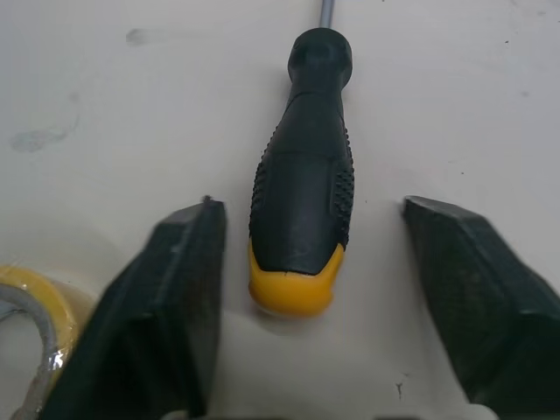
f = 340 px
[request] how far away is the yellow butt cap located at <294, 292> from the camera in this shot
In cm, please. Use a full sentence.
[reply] The yellow butt cap located at <294, 292> is at a depth of 7.3 centimetres.
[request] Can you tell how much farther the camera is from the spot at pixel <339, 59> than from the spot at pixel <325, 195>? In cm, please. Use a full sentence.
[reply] Along the optical axis, the spot at pixel <339, 59> lies beyond the spot at pixel <325, 195> by 2.3 centimetres.
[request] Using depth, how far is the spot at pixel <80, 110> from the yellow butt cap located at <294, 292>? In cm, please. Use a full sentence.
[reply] The 3D distance between the spot at pixel <80, 110> and the yellow butt cap located at <294, 292> comes to 9.7 centimetres.
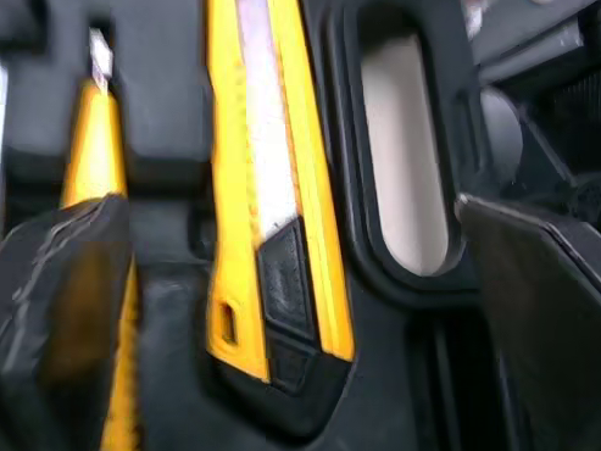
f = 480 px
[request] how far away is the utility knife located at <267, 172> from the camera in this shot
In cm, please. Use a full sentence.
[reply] The utility knife located at <267, 172> is at a depth of 11.8 centimetres.
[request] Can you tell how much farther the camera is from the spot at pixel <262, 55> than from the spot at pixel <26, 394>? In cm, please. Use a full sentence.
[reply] Along the optical axis, the spot at pixel <262, 55> lies beyond the spot at pixel <26, 394> by 7.1 centimetres.
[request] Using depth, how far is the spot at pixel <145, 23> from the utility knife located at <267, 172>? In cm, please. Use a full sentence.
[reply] The 3D distance between the spot at pixel <145, 23> and the utility knife located at <267, 172> comes to 5.3 centimetres.
